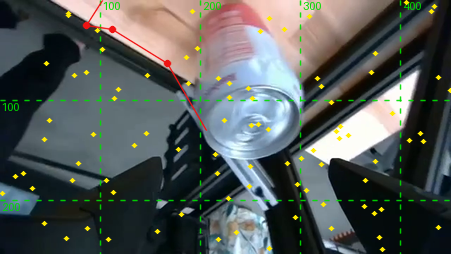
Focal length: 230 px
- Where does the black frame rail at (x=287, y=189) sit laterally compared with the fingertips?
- 4.5 cm right
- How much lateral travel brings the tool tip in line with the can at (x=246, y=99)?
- 0.2 cm left
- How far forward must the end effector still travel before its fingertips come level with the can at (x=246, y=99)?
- 1.9 cm
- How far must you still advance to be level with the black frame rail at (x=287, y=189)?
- 8.9 cm
